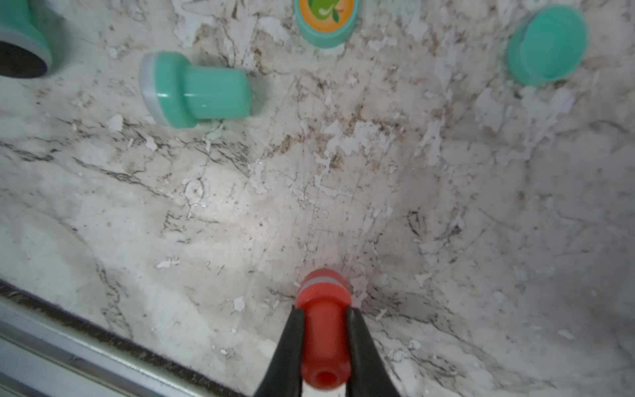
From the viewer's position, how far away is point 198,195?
0.354 ft

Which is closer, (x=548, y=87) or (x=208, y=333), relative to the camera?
(x=548, y=87)

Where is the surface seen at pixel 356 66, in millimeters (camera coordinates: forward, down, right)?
(98, -54, 16)

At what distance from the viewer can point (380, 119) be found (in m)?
0.101

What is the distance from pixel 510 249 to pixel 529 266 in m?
0.013

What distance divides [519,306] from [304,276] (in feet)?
0.357

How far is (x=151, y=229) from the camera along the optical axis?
0.364ft

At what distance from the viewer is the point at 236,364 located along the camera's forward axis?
0.395 feet

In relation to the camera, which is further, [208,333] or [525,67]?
[208,333]

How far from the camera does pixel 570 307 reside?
0.364ft

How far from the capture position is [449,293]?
4.40 inches

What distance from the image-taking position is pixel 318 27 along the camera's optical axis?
90 mm

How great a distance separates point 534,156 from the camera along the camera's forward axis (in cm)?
10.2

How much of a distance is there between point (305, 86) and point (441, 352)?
0.142 meters

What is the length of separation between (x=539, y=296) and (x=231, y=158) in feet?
0.539

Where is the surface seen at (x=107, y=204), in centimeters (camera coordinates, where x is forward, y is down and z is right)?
(11.0, 0.4, -10.5)
